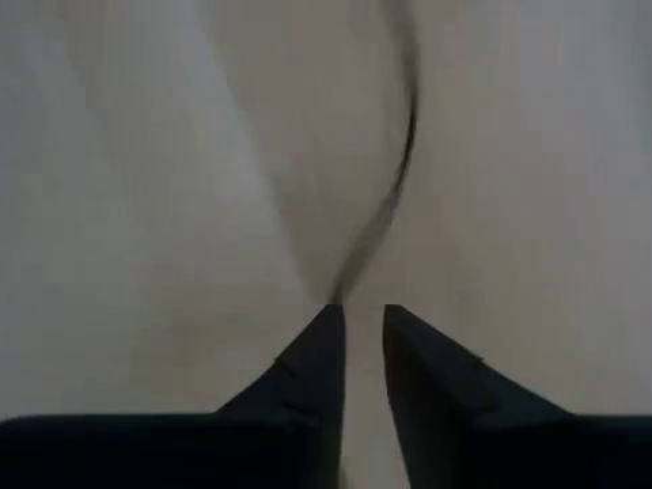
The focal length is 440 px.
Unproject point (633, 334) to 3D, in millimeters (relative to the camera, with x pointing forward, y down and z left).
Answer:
(146, 31, -104)

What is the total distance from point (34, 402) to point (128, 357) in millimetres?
31

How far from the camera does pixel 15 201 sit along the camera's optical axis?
12.7cm

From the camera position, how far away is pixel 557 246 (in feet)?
0.464

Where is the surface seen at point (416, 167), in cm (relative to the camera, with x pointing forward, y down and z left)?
(13.5, -2.3, -2.8)

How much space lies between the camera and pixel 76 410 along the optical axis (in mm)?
132

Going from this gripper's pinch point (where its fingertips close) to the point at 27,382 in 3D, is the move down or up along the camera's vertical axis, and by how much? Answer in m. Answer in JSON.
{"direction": "down", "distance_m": 0.022}

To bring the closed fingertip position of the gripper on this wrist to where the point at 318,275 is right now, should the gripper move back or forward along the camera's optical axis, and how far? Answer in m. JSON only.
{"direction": "forward", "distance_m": 0.026}

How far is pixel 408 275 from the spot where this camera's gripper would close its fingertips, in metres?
0.033

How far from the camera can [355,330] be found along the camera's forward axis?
0.137m

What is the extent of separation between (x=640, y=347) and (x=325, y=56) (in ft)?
0.462

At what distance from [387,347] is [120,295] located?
0.266 feet

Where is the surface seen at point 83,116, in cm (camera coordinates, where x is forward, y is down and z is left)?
(12.7, -3.7, 7.0)

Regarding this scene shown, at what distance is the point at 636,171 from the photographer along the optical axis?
0.142 meters

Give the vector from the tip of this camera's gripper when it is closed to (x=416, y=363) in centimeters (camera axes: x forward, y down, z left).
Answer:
(-2.8, 0.2, -0.5)

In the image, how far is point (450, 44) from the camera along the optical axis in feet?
0.438

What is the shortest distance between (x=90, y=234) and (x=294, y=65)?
7.8 centimetres

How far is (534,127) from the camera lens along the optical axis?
0.137 metres

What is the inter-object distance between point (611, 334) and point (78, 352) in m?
0.170

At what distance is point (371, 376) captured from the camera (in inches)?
5.45

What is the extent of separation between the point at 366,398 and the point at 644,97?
0.431ft

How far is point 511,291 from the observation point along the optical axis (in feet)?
0.462
